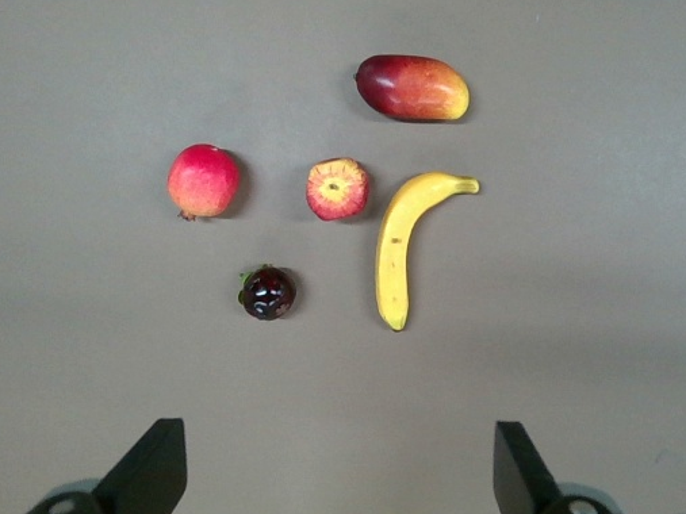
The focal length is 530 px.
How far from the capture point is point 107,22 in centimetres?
61.3

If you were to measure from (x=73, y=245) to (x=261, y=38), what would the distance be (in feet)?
1.103

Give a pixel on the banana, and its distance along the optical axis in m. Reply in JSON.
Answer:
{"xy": [398, 246], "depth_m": 0.570}

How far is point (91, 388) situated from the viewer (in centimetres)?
67.4

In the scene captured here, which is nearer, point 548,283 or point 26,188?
point 548,283

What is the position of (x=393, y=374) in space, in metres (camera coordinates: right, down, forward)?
(0.060, 0.140, 0.627)

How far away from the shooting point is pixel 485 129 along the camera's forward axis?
58.0cm

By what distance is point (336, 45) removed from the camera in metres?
0.588

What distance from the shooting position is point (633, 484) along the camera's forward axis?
608 millimetres

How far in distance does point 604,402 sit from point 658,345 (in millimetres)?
91

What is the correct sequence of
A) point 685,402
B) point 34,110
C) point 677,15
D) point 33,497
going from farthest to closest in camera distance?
point 33,497
point 34,110
point 685,402
point 677,15

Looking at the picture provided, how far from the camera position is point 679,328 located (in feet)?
1.900

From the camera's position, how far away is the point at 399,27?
57.7cm

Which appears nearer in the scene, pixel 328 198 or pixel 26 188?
pixel 328 198

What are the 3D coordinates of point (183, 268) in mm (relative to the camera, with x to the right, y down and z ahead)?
(-191, 14, 641)

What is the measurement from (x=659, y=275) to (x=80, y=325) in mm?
693

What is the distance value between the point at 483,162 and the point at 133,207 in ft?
1.363

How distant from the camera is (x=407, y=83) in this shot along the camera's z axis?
1.742 ft
